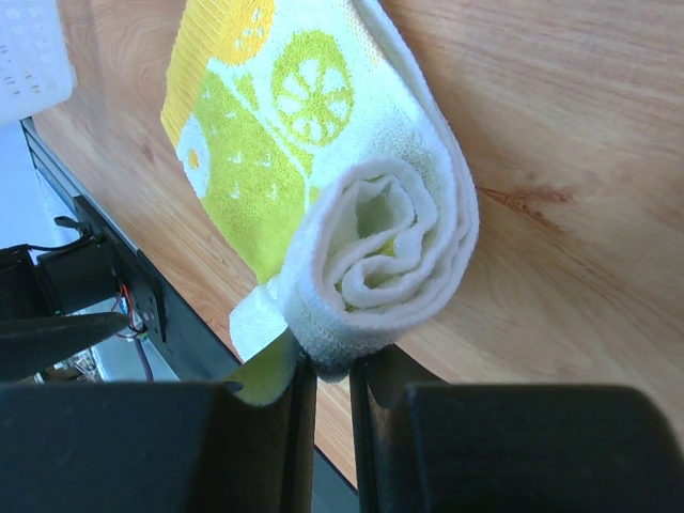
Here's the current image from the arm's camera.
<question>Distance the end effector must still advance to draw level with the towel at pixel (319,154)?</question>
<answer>Approx. 3.6 cm.</answer>
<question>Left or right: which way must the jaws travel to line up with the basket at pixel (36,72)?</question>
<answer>For the basket at pixel (36,72), it's left.</answer>
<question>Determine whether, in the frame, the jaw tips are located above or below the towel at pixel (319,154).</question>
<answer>The jaw tips appear below the towel at pixel (319,154) in the frame.</answer>
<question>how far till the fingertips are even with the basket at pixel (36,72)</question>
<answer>The basket at pixel (36,72): 22.7 cm.</answer>
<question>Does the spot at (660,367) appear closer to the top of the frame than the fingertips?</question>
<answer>No.</answer>
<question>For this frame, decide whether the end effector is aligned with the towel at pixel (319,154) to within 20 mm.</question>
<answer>no</answer>
